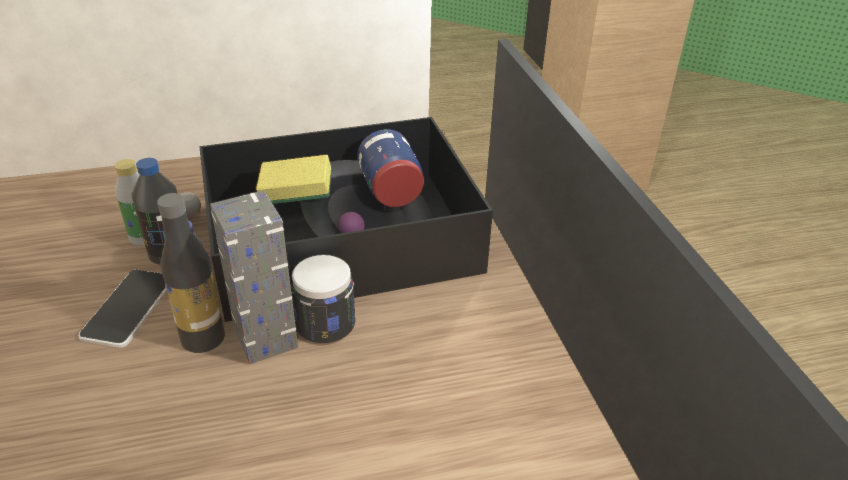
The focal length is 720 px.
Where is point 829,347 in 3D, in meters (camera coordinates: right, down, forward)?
(1.167, 0.309, 2.069)

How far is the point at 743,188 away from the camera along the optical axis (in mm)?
2729

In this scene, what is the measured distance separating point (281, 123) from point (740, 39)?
2655mm

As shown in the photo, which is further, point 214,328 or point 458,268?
point 458,268

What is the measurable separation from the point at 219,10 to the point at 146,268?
1.823 ft

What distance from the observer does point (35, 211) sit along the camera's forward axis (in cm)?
123.2

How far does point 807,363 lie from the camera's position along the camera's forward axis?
79.44 inches

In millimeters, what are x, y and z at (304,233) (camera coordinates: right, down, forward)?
(-198, -11, 1191)

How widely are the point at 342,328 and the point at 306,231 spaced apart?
0.863ft

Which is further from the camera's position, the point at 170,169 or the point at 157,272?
the point at 170,169

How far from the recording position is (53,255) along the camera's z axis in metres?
1.139

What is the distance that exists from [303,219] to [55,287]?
15.40 inches

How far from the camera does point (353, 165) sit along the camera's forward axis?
4.012 feet

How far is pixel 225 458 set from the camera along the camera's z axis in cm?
84.6

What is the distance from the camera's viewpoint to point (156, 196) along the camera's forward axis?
3.466 feet

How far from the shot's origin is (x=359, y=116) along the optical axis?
159.5cm

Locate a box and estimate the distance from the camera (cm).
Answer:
[256,274], 88.4 cm

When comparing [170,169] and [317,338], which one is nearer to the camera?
[317,338]
